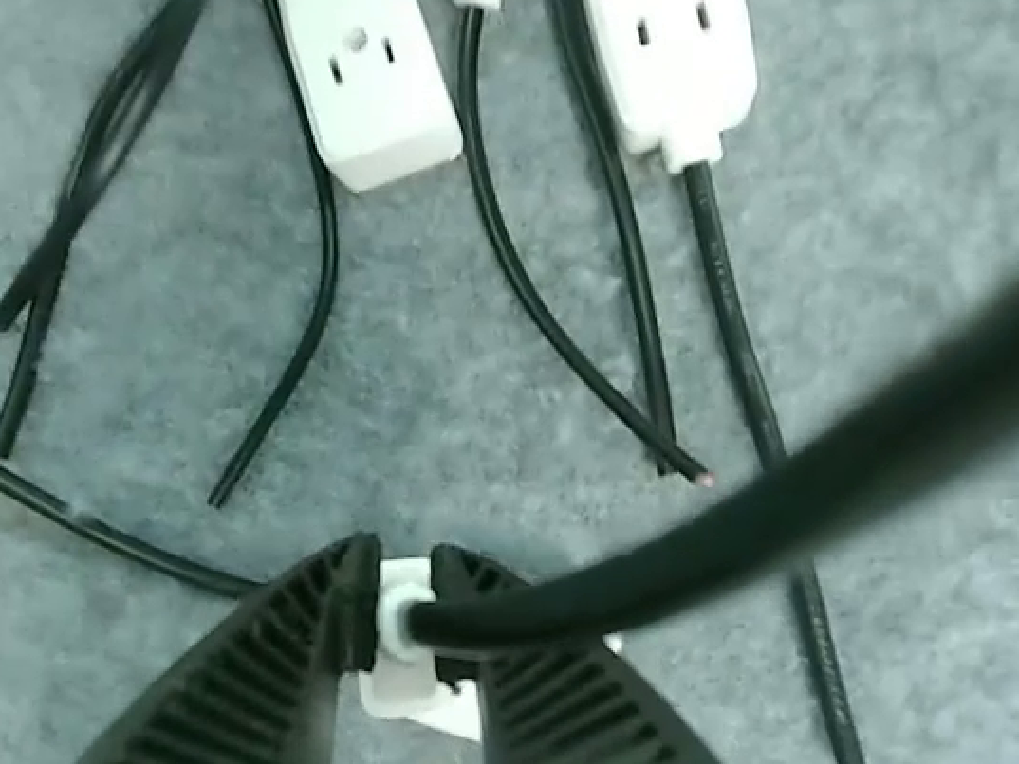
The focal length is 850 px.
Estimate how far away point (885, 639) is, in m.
0.170
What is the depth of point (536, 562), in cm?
18.3
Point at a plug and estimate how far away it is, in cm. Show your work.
Position in the image: (384, 120)
Endpoints: (300, 82), (429, 39)
Size in the image = √((429 − 300)² + (82 − 39)²) = 136 px
True size ≈ 2.9 cm
Distance = focal length × true size / size in the image = 850 × 2.9 / 136 = 18.1 cm
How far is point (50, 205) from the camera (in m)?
0.212
